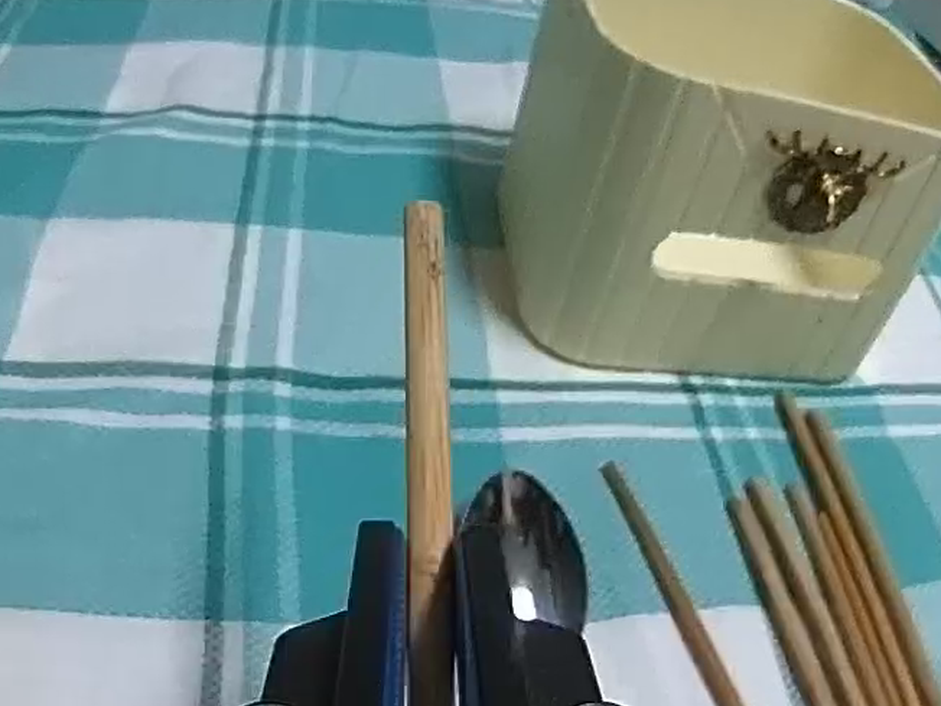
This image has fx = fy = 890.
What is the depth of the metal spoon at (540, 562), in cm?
25.6
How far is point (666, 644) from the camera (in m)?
0.246
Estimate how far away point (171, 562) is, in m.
0.243
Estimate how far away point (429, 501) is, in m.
0.131
